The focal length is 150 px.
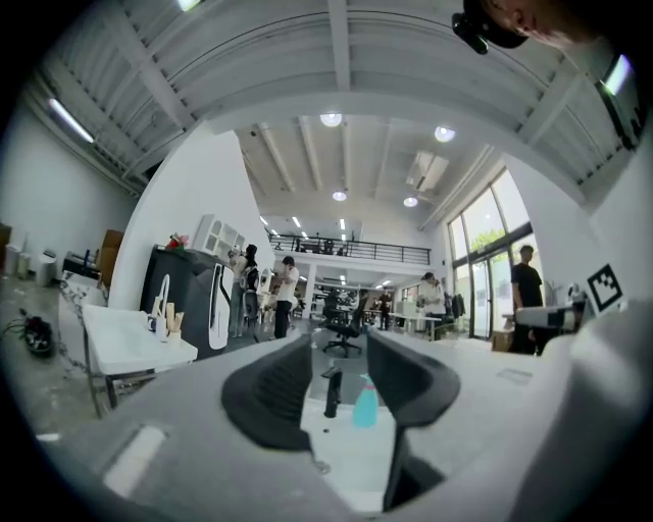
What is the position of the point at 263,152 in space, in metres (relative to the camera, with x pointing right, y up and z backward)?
(-2.669, 3.933, -4.855)

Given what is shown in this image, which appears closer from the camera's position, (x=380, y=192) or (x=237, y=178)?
(x=237, y=178)

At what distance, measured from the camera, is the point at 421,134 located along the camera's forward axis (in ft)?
11.57

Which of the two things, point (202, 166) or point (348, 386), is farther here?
point (202, 166)

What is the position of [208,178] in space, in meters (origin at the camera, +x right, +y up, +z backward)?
(-2.069, 1.278, -1.954)

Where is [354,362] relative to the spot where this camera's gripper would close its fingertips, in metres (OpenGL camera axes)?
(0.275, -1.453, -1.807)

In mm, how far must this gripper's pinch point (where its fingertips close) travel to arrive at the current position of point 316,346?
2800

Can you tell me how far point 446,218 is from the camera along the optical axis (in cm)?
502.6

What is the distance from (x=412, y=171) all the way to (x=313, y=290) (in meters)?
5.37

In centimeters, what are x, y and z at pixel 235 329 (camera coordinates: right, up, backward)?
(-153.9, -114.2, -201.0)

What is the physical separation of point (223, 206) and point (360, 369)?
11.325ft

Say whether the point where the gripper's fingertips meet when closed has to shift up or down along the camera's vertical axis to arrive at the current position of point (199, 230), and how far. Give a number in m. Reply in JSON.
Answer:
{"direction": "up", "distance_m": 0.468}

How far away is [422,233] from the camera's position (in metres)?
6.37

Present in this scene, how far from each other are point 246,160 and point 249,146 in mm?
640

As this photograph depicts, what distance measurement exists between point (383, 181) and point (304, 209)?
12.301ft

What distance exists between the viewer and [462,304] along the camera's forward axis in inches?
150.48

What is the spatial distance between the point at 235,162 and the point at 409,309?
4.30 m

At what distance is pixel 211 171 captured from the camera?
6.467 feet

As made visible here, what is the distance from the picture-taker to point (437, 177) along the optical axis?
160.87 inches

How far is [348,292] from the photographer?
19.692 feet

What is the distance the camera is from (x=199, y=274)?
0.94 metres

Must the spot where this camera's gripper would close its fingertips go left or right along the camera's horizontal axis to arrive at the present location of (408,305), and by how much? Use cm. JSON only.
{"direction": "right", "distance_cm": 129.4}

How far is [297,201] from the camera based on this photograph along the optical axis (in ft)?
23.43

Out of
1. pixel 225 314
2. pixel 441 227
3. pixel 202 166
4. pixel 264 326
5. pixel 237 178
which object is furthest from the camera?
pixel 441 227

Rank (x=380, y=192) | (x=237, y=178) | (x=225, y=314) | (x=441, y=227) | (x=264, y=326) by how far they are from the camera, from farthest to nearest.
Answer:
(x=380, y=192), (x=441, y=227), (x=264, y=326), (x=237, y=178), (x=225, y=314)

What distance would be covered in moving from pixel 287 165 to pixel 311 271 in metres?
4.49

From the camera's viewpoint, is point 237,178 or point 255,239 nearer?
point 237,178
